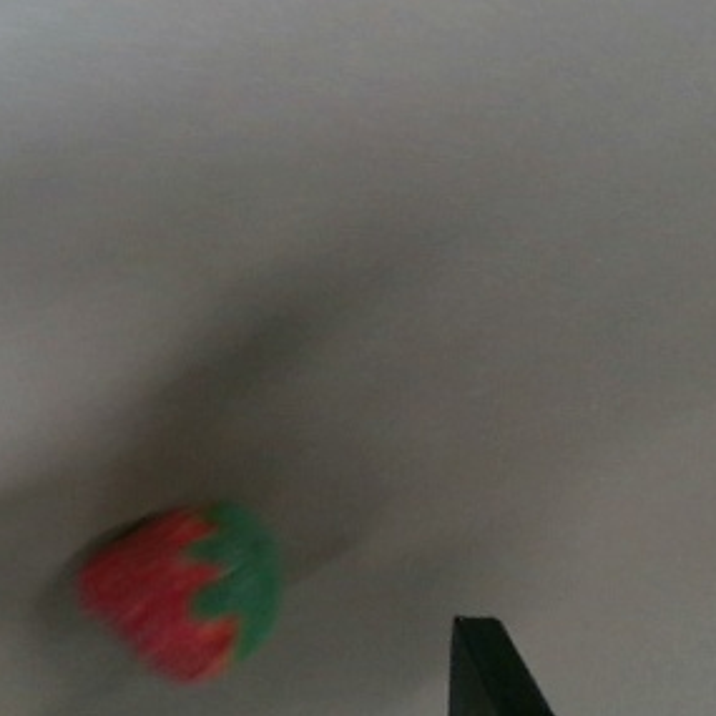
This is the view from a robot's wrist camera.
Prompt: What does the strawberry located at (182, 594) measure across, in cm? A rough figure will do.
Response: Approximately 3 centimetres

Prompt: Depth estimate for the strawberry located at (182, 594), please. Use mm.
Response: Approximately 171 millimetres

